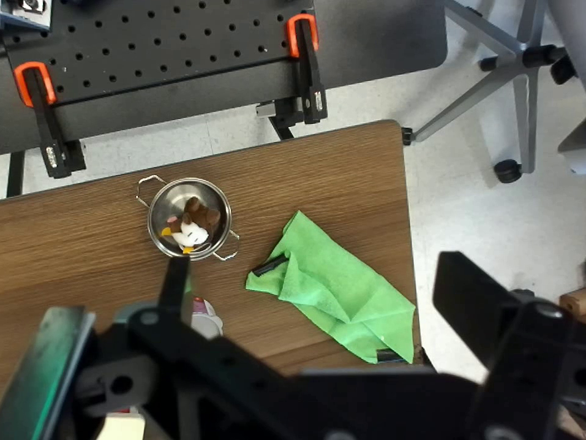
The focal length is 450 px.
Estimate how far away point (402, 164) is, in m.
0.617
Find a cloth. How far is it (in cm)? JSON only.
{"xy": [340, 285], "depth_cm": 60.8}
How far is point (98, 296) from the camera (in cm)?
57.0
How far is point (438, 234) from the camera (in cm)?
149.6
